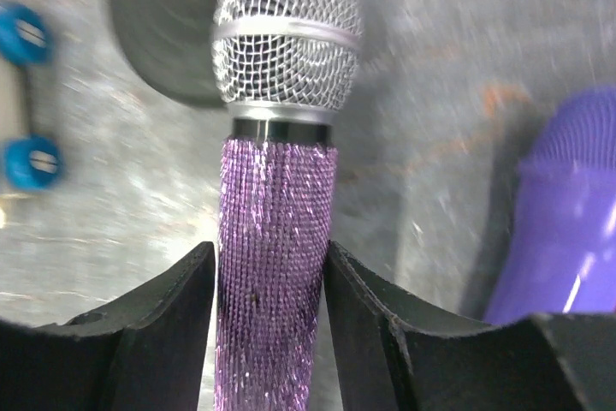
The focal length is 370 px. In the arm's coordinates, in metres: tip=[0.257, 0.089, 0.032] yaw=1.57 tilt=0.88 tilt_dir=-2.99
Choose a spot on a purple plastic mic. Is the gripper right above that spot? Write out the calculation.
Purple plastic mic: pixel (570, 269)
Where the gripper would land: (268, 248)
Gap right in the picture ≈ 0.104 m
Gap up in the picture ≈ -0.004 m
Picture right, in the arm's axes = (cos(yaw), sin(yaw)) = (cos(1.57), sin(1.57)) = (0.001, 1.000)
Picture up, in the arm's axes = (-sin(yaw), cos(yaw)) = (-1.000, 0.001)
Move = gap right × picture right + gap up × picture up = 0.104 × (0.001, 1.000) + (-0.004) × (-1.000, 0.001) = (0.004, 0.104) m
Goal = tip + move = (0.257, 0.089) + (0.004, 0.104) = (0.261, 0.193) m
Distance to move = √(0.004² + 0.104²) = 0.104 m
Lined up (within 0.02 m)? 0.104 ≥ 0.02, so no
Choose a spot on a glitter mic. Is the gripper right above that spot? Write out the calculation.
Glitter mic: pixel (286, 42)
Where the gripper would land: (268, 248)
Gap right in the picture ≈ 0.013 m
Gap up in the picture ≈ 0.064 m
Picture right, in the arm's axes = (cos(yaw), sin(yaw)) = (cos(1.57), sin(1.57)) = (0.001, 1.000)
Picture up, in the arm's axes = (-sin(yaw), cos(yaw)) = (-1.000, 0.001)
Move = gap right × picture right + gap up × picture up = 0.013 × (0.001, 1.000) + 0.064 × (-1.000, 0.001) = (-0.064, 0.013) m
Goal = tip + move = (0.257, 0.089) + (-0.064, 0.013) = (0.193, 0.102) m
Distance to move = √((-0.064)² + 0.013²) = 0.065 m
Lined up (within 0.02 m)? 0.065 ≥ 0.02, so no
